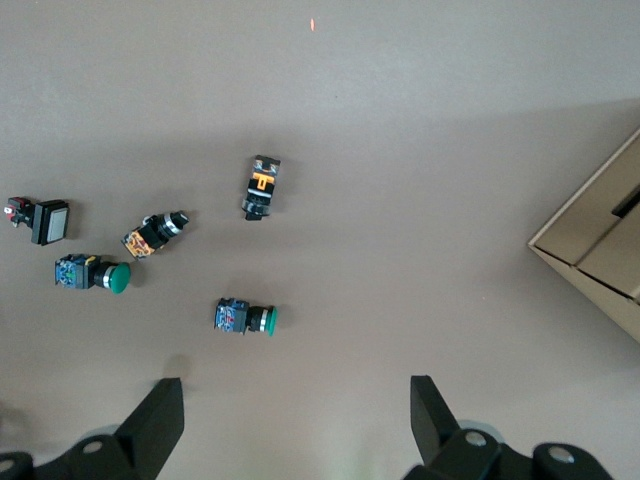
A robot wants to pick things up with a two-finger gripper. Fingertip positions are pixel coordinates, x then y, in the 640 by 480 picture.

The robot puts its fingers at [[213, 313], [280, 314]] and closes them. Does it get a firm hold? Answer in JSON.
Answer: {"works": true}

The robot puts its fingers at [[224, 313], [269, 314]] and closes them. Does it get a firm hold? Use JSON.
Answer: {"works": false, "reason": "too_narrow"}

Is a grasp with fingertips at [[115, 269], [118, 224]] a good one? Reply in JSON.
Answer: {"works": false, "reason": "finger_hits_object"}

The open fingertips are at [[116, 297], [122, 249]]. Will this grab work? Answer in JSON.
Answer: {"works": true}

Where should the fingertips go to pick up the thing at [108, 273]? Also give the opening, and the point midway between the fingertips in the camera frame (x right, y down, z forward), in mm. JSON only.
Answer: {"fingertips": [[97, 249], [97, 289]], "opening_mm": 56, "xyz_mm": [-286, 36, 489]}

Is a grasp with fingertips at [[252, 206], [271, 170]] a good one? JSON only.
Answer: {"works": false, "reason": "too_narrow"}

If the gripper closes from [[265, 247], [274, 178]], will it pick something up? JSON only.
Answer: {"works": false, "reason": "finger_hits_object"}

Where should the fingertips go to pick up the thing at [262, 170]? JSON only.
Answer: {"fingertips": [[241, 183], [282, 193]]}

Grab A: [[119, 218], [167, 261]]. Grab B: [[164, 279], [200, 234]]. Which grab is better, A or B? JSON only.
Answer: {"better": "A", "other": "misses"}

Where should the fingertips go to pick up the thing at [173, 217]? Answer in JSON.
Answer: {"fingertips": [[140, 211], [175, 247]]}

